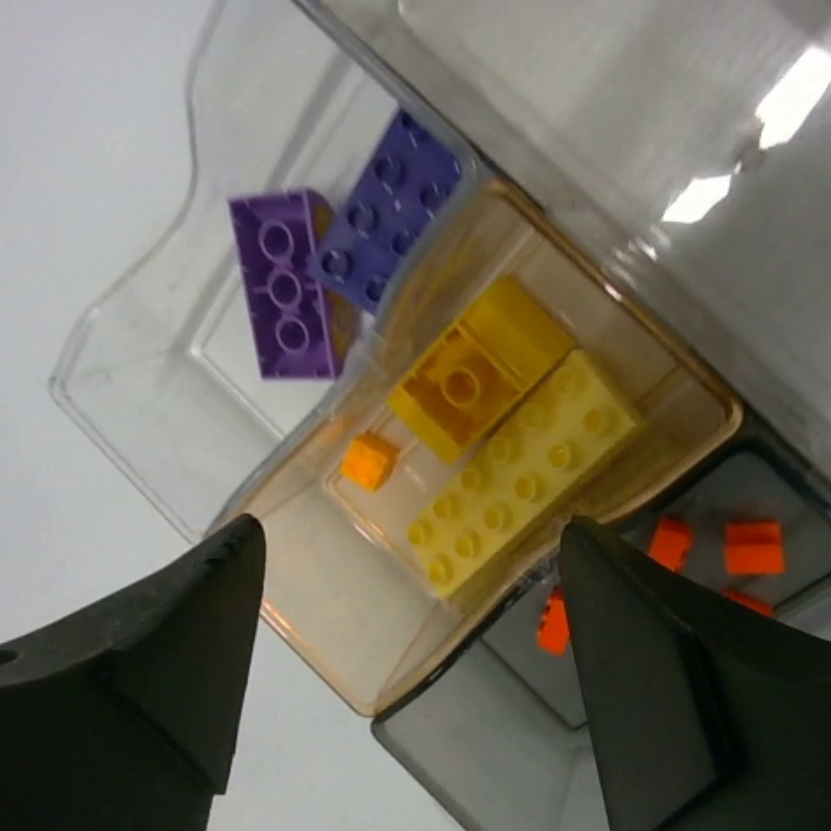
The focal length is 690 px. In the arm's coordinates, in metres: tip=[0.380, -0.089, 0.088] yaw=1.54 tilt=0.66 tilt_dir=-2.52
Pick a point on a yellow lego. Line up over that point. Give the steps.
Yellow lego: pixel (503, 344)
Going straight down, the gripper lands at: (527, 414)
Error right in the picture: about -0.007 m
Error up in the picture: about 0.025 m
Picture right, in the arm's axes = (cos(yaw), sin(yaw)) = (cos(1.54), sin(1.54)) = (0.031, 1.000)
Picture up, in the arm's axes = (-sin(yaw), cos(yaw)) = (-1.000, 0.031)
Move = error right * picture right + error up * picture up = -0.007 * (0.031, 1.000) + 0.025 * (-1.000, 0.031) = (-0.025, -0.006) m
Goal = tip + move = (0.380, -0.089) + (-0.025, -0.006) = (0.355, -0.095) m
Length of the move = sqrt((-0.025)^2 + (-0.006)^2) = 0.026 m
Already lined up (within 0.02 m)? 0.026 >= 0.02, so no
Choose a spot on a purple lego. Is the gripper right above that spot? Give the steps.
Purple lego: pixel (304, 327)
Going straight down, the gripper lands at: (527, 414)
Error right in the picture: about -0.077 m
Error up in the picture: about 0.026 m
Picture right, in the arm's axes = (cos(yaw), sin(yaw)) = (cos(1.54), sin(1.54)) = (0.031, 1.000)
Picture up, in the arm's axes = (-sin(yaw), cos(yaw)) = (-1.000, 0.031)
Move = error right * picture right + error up * picture up = -0.077 * (0.031, 1.000) + 0.026 * (-1.000, 0.031) = (-0.028, -0.076) m
Goal = tip + move = (0.380, -0.089) + (-0.028, -0.076) = (0.352, -0.165) m
Length of the move = sqrt((-0.028)^2 + (-0.076)^2) = 0.081 m
Lined up (within 0.02 m)? 0.081 >= 0.02, so no
